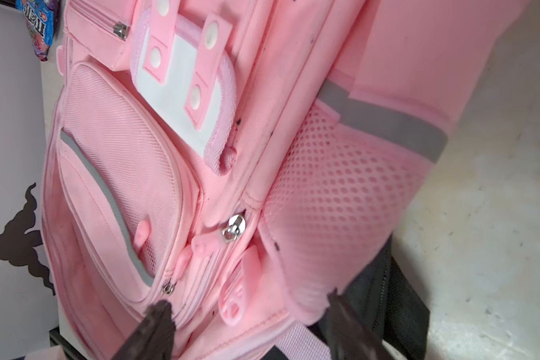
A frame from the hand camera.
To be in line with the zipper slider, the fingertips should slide 0.011 m left.
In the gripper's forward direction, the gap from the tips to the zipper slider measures 0.057 m.
